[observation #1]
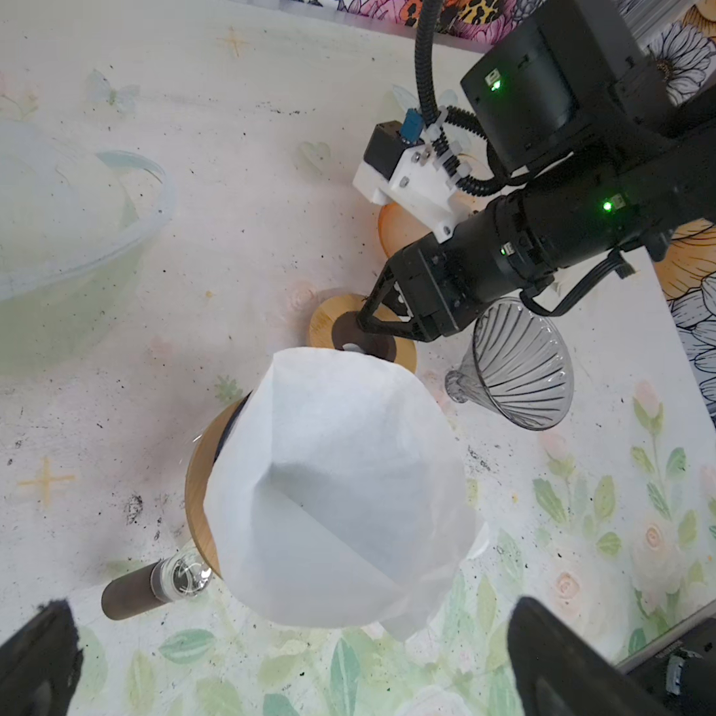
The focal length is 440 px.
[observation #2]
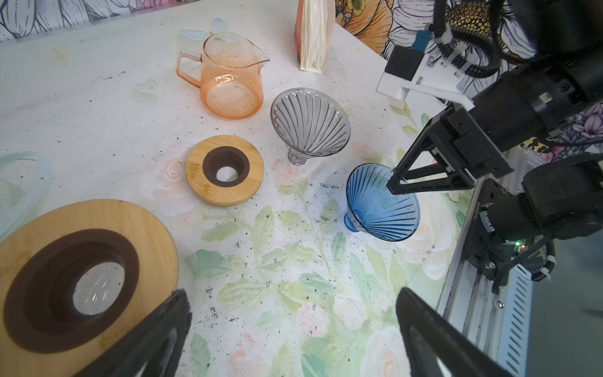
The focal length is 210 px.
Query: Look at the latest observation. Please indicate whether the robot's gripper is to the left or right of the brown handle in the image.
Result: Right.
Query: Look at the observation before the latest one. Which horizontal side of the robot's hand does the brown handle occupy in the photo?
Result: Left.
